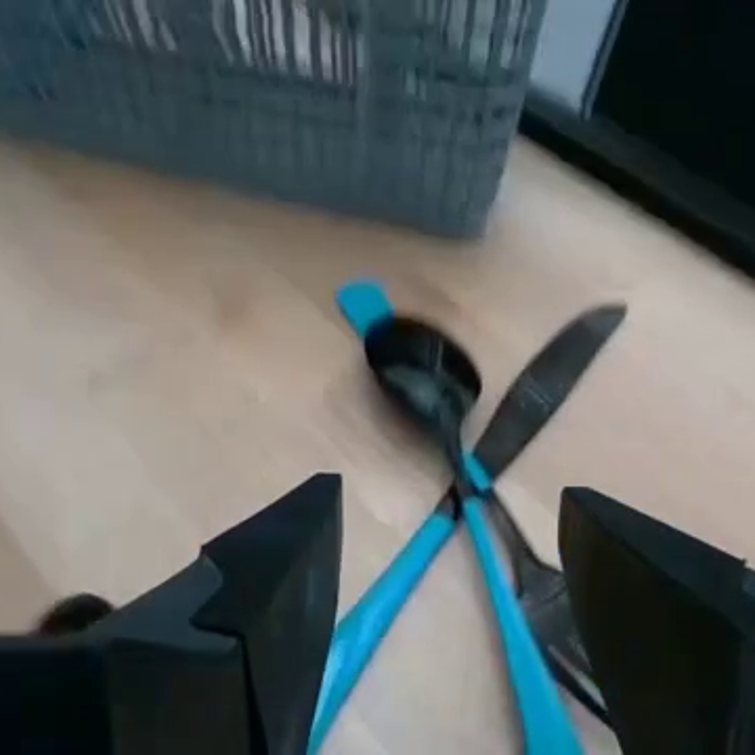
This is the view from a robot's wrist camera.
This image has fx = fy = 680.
**Please give the three-axis offset from the jaws to the blue handle at [537, 712]. A rough figure will do.**
Right 1 inch; down 4 inches; forward 2 inches

**What distance lies between the spoon at [424, 370] and the tips of the gripper? A rough figure will do.**
6 inches

